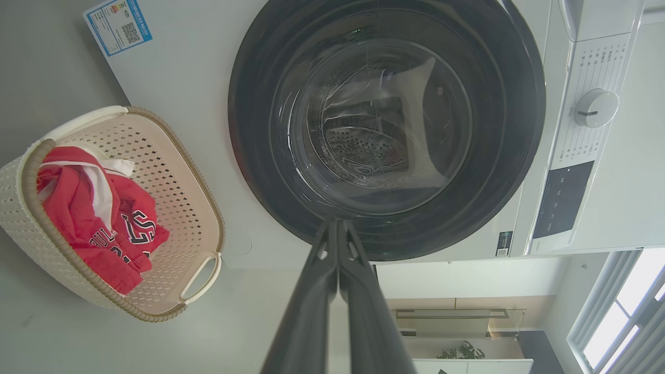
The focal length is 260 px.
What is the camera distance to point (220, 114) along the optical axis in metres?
0.422

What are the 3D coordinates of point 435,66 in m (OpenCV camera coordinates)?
(0.151, -0.168, 0.369)

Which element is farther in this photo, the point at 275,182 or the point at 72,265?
the point at 275,182

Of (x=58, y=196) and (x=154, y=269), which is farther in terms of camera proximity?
(x=154, y=269)

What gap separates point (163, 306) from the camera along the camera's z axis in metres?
0.356

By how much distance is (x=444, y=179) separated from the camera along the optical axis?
0.434 m

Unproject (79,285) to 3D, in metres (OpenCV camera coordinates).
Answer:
(-0.273, 0.111, 0.268)

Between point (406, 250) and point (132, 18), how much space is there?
21.56 inches

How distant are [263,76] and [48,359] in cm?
48.1

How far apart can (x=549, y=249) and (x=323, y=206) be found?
403 mm

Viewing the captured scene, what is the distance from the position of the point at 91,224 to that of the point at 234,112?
0.232 metres

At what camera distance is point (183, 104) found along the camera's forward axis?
0.421m

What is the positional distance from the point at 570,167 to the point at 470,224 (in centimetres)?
16.0

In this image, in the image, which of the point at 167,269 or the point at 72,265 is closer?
the point at 72,265

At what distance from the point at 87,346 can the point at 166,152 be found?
31.2 centimetres

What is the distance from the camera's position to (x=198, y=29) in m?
0.360

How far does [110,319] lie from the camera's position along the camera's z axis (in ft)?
1.332

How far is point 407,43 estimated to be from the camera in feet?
1.180

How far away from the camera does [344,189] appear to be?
49.8 centimetres

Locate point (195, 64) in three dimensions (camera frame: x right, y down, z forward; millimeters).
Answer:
(-206, -180, 385)

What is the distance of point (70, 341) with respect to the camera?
0.346m
